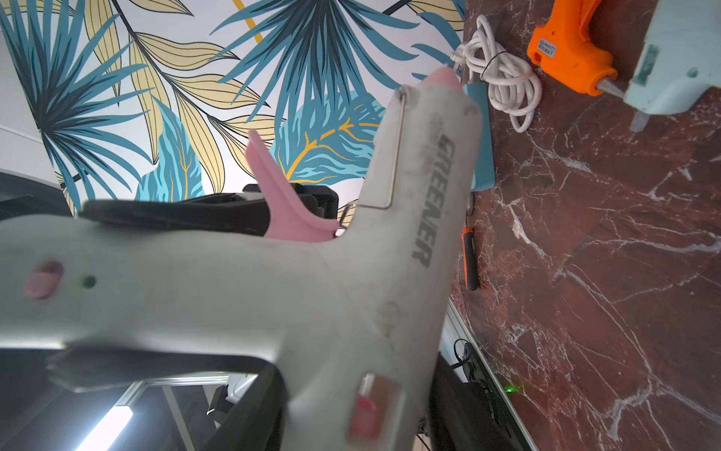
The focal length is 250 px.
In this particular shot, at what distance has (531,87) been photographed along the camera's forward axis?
0.29 m

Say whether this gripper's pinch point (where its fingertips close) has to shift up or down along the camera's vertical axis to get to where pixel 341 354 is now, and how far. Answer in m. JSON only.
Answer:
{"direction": "up", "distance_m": 0.018}

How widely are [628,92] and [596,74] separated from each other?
3.6cm

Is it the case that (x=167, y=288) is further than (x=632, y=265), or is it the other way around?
(x=632, y=265)

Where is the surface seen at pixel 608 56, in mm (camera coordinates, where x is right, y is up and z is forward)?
(205, 124, 203)

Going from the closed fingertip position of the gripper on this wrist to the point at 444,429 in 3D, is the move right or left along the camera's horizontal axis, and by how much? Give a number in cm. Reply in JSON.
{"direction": "right", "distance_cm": 2.7}

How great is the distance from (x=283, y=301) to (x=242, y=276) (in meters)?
0.01

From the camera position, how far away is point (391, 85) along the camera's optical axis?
1.852ft

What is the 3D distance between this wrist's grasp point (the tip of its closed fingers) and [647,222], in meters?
0.25

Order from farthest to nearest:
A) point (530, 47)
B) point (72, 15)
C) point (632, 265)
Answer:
point (72, 15), point (530, 47), point (632, 265)

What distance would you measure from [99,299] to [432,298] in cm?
9.1

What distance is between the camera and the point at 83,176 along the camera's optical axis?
0.60m

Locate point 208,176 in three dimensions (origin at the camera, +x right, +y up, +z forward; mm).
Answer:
(-352, 102, 612)

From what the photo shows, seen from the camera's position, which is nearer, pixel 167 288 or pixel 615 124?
pixel 167 288

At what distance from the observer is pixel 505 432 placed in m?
0.38

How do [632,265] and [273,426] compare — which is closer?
[273,426]

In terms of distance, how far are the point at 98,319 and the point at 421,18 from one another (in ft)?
2.16

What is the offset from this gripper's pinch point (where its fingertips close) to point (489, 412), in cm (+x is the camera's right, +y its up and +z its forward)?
(21.6, -23.3, 31.0)

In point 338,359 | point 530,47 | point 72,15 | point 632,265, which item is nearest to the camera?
point 338,359

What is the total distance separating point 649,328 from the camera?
19.4 cm

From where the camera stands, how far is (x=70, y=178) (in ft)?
1.98

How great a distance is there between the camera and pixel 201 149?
0.59 metres

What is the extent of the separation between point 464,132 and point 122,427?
41.04 inches

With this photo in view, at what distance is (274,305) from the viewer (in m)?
0.07

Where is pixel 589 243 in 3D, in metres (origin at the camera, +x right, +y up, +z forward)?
(0.224, -0.019, 0.240)

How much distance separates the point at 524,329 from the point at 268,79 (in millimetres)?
635

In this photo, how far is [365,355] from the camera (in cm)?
6.6
